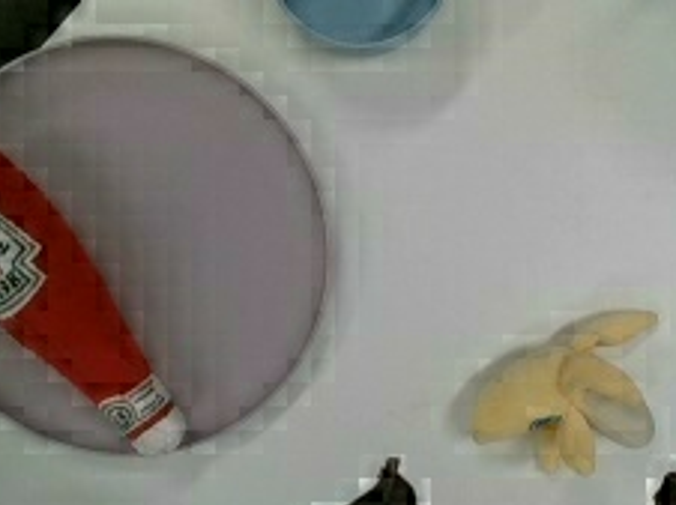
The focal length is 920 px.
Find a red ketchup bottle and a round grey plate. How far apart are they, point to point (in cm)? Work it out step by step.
Red ketchup bottle: at (34, 294), depth ≈ 48.4 cm
Round grey plate: at (207, 192), depth ≈ 54.8 cm
Difference across the image ≈ 10.3 cm
Depth difference = 54.8 − 48.4 = 6.4 cm
Straight-line distance = √(difference across the image² + depth difference²) = √(10.3² + 6.4²) = 12.1 cm
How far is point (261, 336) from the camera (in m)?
0.55
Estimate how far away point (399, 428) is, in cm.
55.0
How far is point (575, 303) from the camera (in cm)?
55.2
